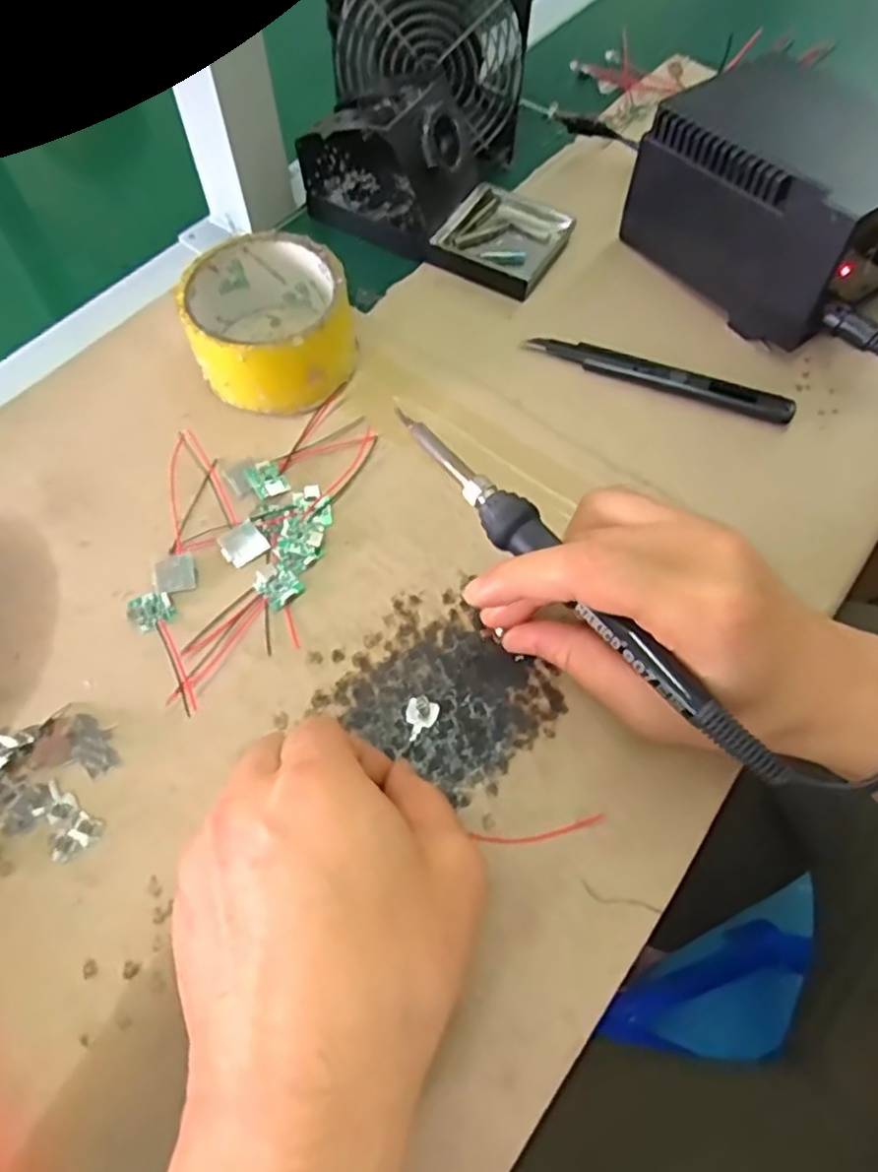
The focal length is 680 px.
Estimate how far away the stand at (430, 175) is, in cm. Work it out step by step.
Endpoints: (347, 102), (524, 300)
True span ≈ 16.1 cm
Span in pixels = √((524 - 347)² + (300 - 102)²) = 266 px
Depth = focal length × true span / span in pixels = 680 × 16.1 / 266 = 41.2 cm
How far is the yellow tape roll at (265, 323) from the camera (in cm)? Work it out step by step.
Endpoints: (267, 231), (267, 415)
True span ≈ 9.9 cm
Span in pixels = 415 - 231 = 184 px
Depth = focal length × true span / span in pixels = 680 × 9.9 / 184 = 36.6 cm
